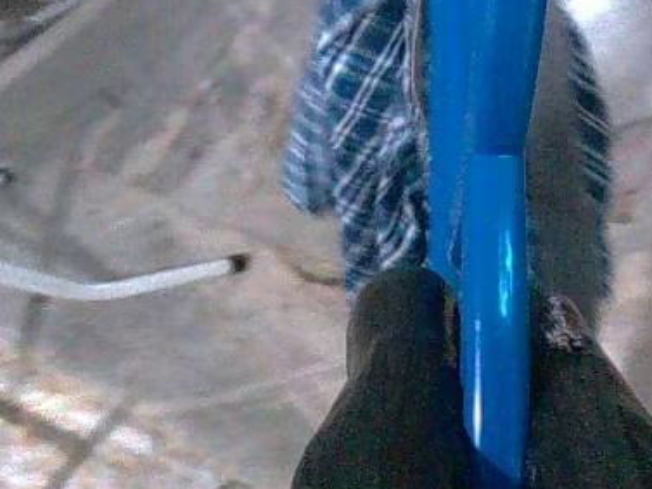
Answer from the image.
please estimate depth for the point at x=113, y=398
(Unit: centimeters)

~92.4 cm

Can you tell how far the point at x=305, y=386 is from the camera (centimeters)?

~87.5 cm

I wonder if the point at x=175, y=213 is further away from the camera than the point at x=526, y=322. Answer yes or no.

yes

Of the point at x=270, y=398 and the point at x=139, y=260, which one is farther from the camera?

the point at x=139, y=260

What's the distance from my viewpoint to the point at x=242, y=311 (centimeters)?

~96.5 cm

